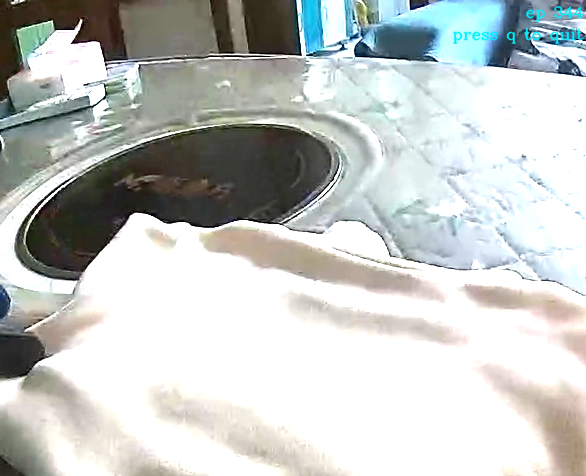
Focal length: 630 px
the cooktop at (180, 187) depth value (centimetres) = 44.0
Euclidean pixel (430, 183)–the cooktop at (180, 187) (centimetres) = 17.5
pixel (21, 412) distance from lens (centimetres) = 21.7
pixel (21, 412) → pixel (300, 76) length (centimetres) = 50.6
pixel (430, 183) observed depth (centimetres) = 38.2
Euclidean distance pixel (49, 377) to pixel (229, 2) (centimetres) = 277.4
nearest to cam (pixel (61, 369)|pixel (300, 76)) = pixel (61, 369)
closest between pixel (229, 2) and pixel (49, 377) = pixel (49, 377)
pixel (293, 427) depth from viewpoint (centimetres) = 18.7
